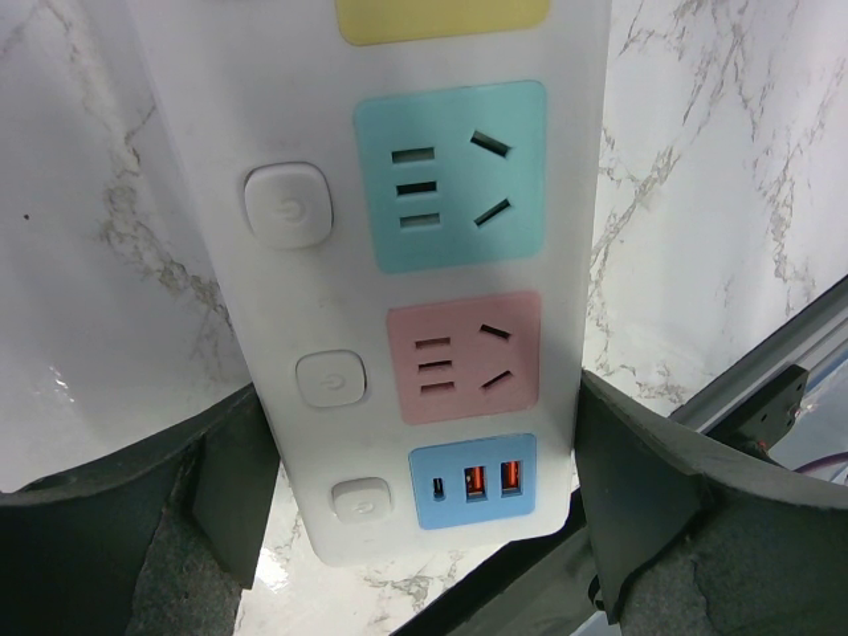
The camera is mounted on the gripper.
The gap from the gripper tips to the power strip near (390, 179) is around 7.1 centimeters.
